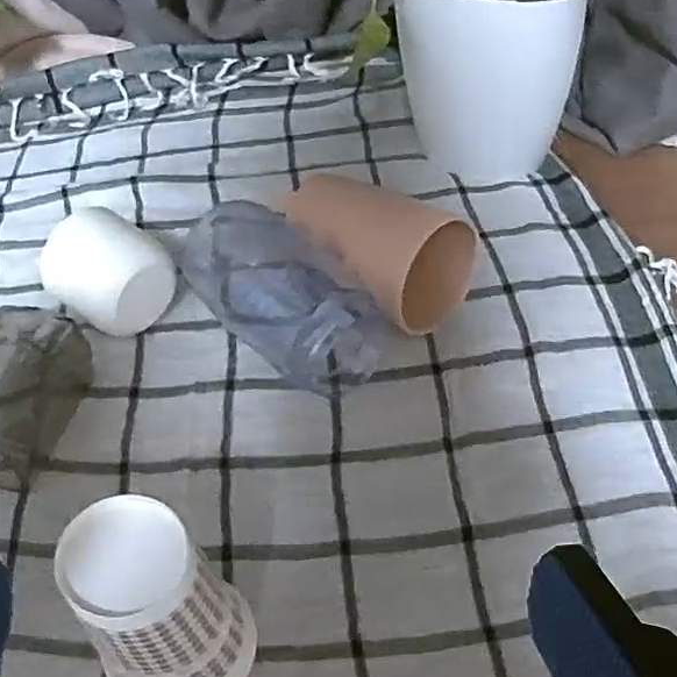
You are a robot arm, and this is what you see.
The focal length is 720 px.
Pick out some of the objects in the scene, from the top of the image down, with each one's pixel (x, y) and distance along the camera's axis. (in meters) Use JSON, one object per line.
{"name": "brown cup", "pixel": [417, 259], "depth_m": 0.425}
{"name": "white cup", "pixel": [107, 271], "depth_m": 0.410}
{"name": "blue transparent plastic bottle", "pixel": [271, 284], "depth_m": 0.381}

